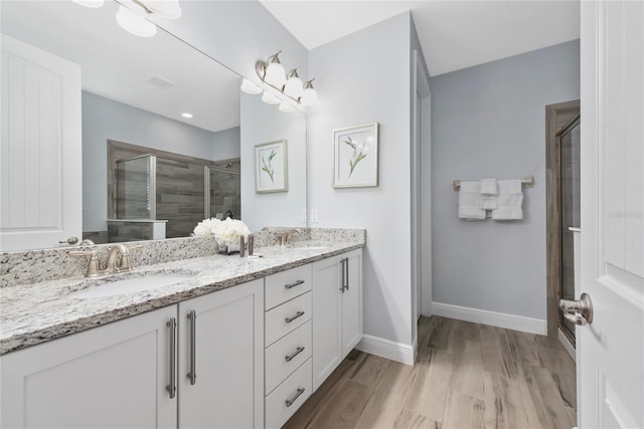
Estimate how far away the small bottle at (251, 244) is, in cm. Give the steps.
Edge pixels: (251, 233), (250, 255)
Real size ≈ 13.1 cm
Size in pixels = √((251 - 250)² + (255 - 233)²) = 22 px
Focal length ≈ 270 px
Distance = focal length · real size / size in pixels = 270 · 13.1 / 22 = 160.8 cm
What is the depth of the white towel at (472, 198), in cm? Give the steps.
Edge pixels: (472, 181), (472, 219)
Real size ≈ 37.4 cm
Size in pixels = 219 - 181 = 38 px
Distance = focal length · real size / size in pixels = 270 · 37.4 / 38 = 265.7 cm
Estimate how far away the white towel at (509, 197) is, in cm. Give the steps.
Edge pixels: (507, 179), (507, 220)
Real size ≈ 37.3 cm
Size in pixels = 220 - 179 = 41 px
Distance = focal length · real size / size in pixels = 270 · 37.3 / 41 = 245.6 cm
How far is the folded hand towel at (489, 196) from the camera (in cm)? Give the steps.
Edge pixels: (488, 178), (489, 210)
Real size ≈ 29.7 cm
Size in pixels = √((489 - 488)² + (210 - 178)²) = 32 px
Distance = focal length · real size / size in pixels = 270 · 29.7 / 32 = 250.6 cm
